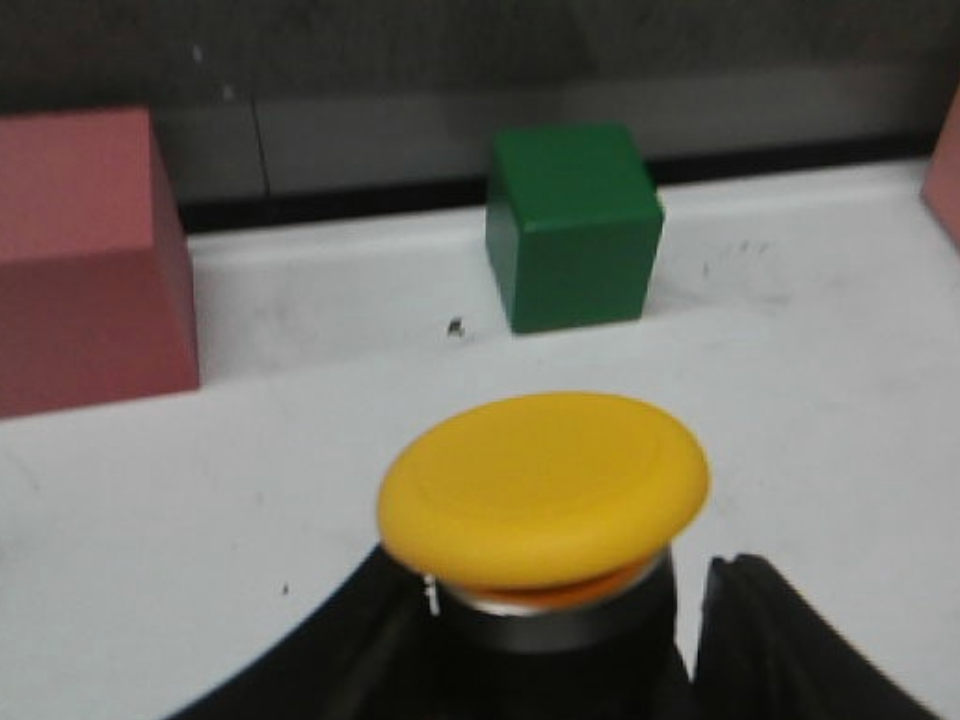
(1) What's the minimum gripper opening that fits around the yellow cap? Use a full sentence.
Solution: A grasp on the yellow cap requires a jaw opening of about 0.038 m.
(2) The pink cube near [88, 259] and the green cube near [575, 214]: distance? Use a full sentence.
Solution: The Euclidean distance from the pink cube near [88, 259] to the green cube near [575, 214] measures 0.138 m.
